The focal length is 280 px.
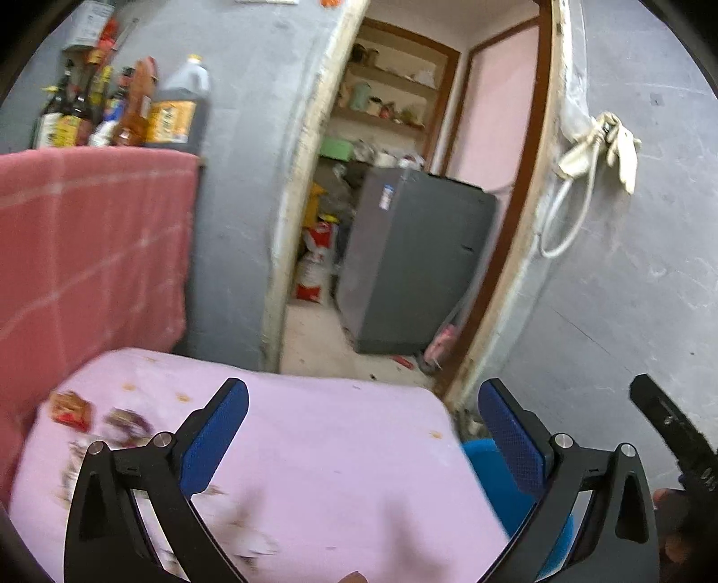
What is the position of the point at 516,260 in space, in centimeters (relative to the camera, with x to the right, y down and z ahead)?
(51.0, -13.6, 79.1)

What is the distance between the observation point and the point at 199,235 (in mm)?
567

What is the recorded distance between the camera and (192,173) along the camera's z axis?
0.429m

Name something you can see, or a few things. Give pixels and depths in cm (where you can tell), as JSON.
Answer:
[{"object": "pink cloth", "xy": [313, 448], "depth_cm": 22.4}, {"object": "blue basin", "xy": [482, 452], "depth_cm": 37.3}, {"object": "wrappers", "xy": [72, 409]}]

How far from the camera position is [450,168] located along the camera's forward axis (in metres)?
1.581

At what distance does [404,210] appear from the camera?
1.007 metres

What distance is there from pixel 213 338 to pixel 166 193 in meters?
0.455

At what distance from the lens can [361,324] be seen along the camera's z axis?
1.209 metres

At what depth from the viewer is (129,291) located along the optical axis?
1.018 ft

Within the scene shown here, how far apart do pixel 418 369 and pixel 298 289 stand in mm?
839

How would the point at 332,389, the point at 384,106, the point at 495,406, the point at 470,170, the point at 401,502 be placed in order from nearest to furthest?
the point at 495,406 → the point at 401,502 → the point at 332,389 → the point at 470,170 → the point at 384,106

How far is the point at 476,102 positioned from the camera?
1275 millimetres

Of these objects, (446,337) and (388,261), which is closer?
(388,261)

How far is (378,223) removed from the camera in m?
1.132

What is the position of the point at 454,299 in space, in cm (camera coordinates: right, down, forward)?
(44.4, -1.5, 125.0)

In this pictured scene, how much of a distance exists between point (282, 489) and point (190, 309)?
62.4 cm

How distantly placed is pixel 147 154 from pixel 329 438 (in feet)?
1.422

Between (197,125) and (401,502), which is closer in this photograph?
(401,502)
